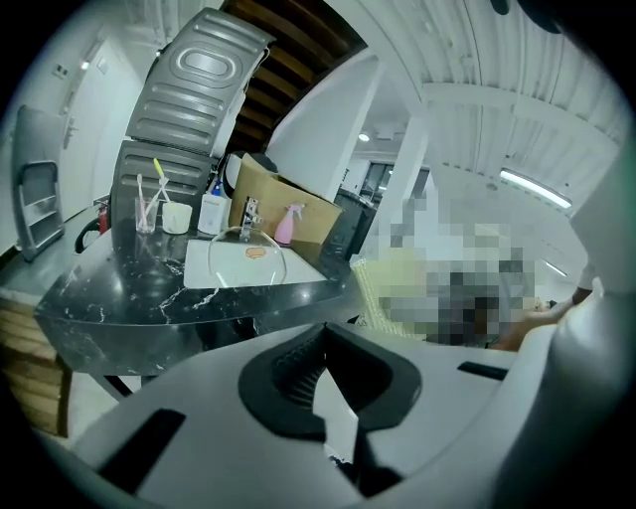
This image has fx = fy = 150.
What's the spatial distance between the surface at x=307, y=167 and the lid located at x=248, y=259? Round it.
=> 4 feet.
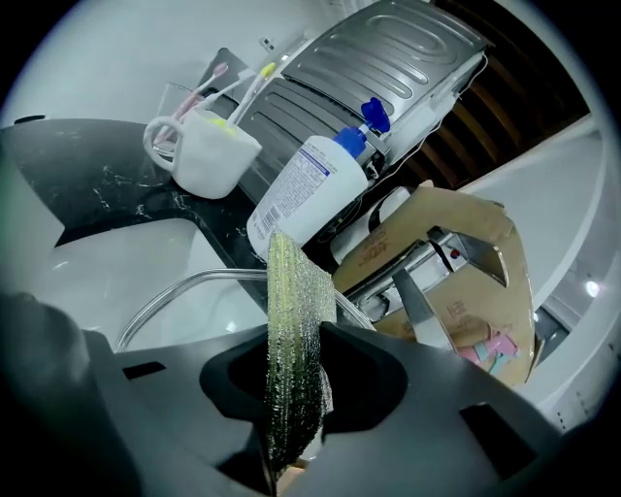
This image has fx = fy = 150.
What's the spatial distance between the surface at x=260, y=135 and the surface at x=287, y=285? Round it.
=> 2 feet.
